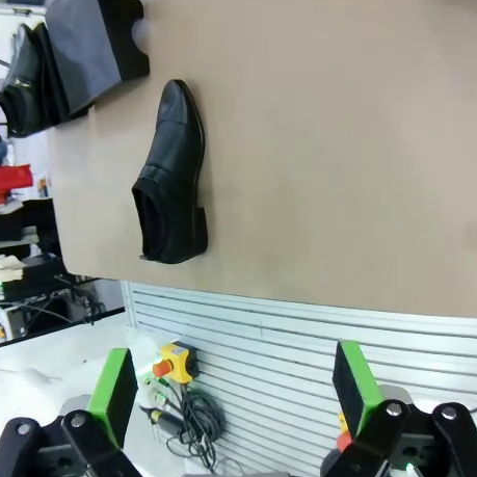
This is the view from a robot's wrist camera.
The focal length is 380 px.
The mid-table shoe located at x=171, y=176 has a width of 8.8cm.
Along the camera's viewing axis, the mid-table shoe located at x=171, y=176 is 50.6cm out.
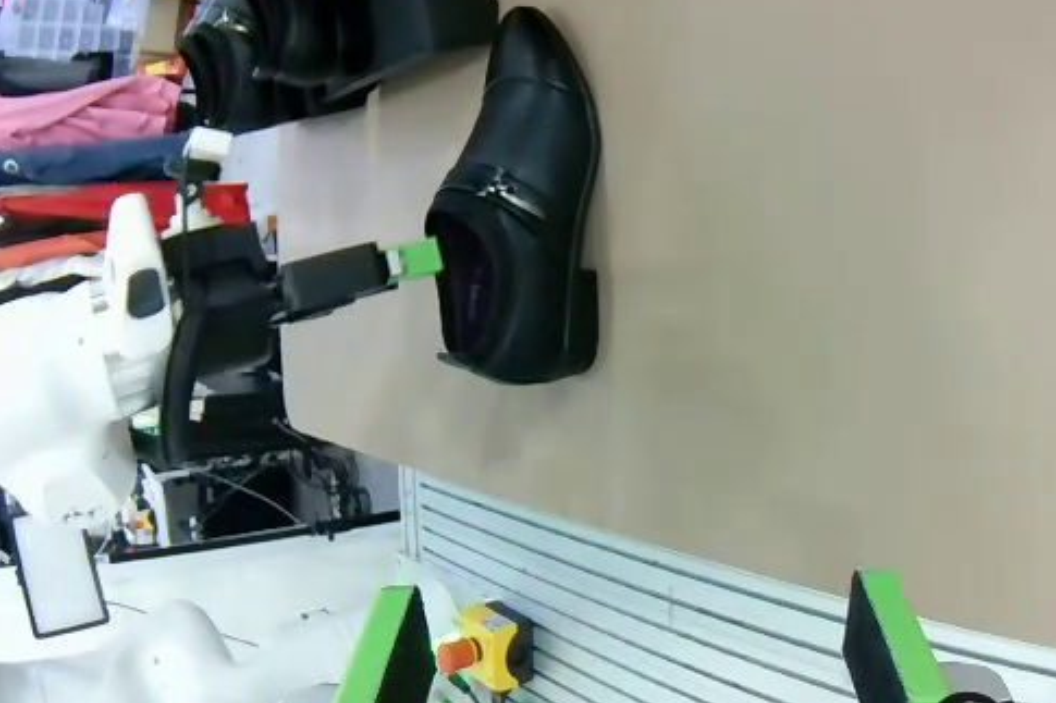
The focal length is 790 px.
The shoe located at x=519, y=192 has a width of 10.3cm.
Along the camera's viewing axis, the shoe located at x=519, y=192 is 49.5cm out.
